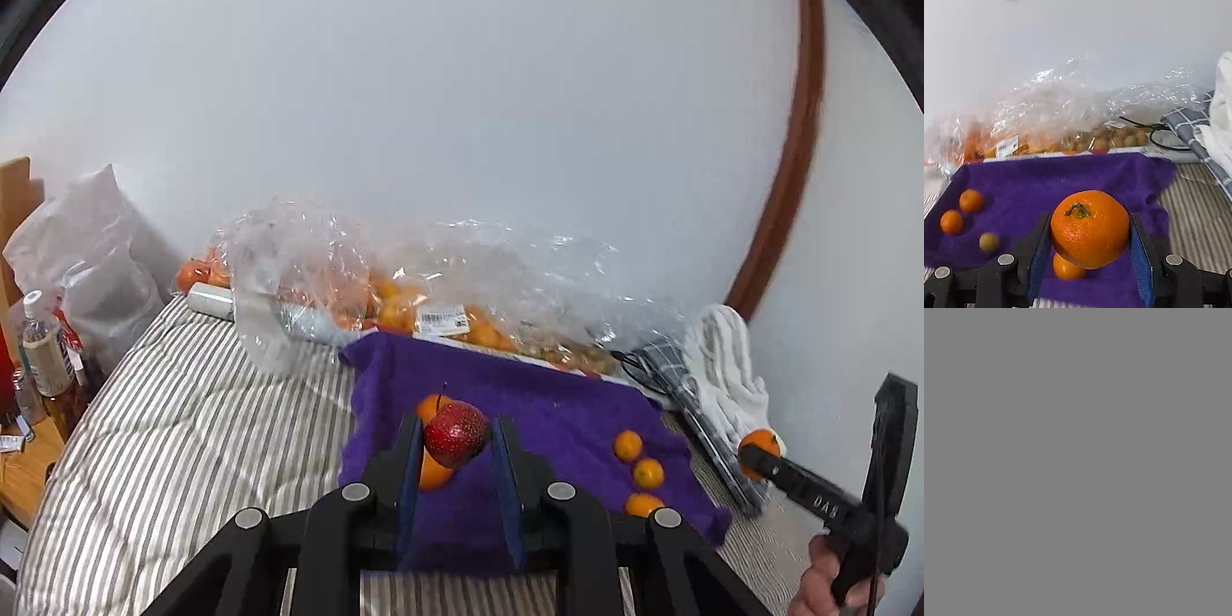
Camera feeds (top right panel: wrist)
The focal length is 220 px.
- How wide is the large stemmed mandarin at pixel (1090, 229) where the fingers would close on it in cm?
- 3.9 cm
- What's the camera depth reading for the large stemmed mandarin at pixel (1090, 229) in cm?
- 9.7 cm
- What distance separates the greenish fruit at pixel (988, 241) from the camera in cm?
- 23.7 cm
